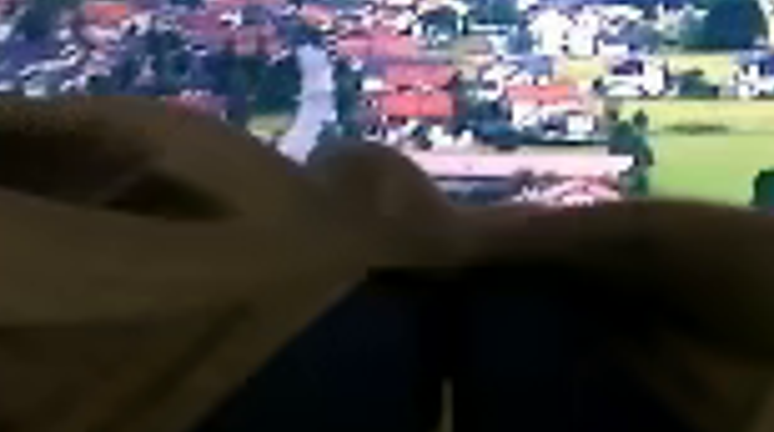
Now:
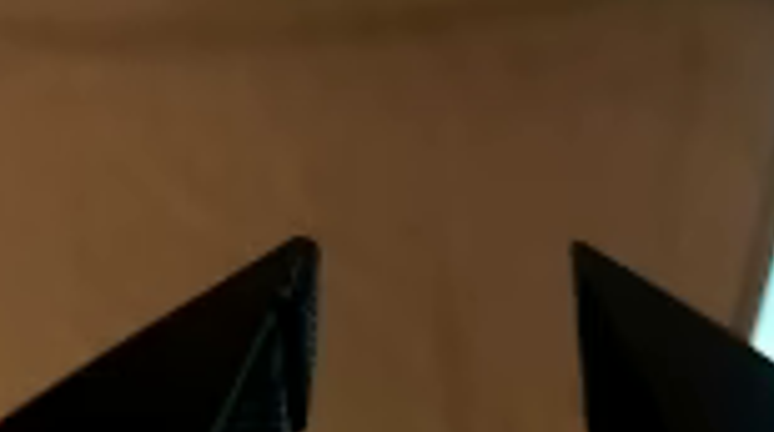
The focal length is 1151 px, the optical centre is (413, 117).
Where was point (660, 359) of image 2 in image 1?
on the gripper
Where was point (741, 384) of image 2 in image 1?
on the gripper
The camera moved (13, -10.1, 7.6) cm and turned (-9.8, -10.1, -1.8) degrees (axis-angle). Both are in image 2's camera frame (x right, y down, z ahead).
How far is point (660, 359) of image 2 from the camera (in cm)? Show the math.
In image 1: it moves with the camera, so can't triangulate
Depth by eye ≈ 12.3 cm
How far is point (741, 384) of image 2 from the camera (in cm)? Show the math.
In image 1: it moves with the camera, so can't triangulate
Depth by eye ≈ 11.6 cm
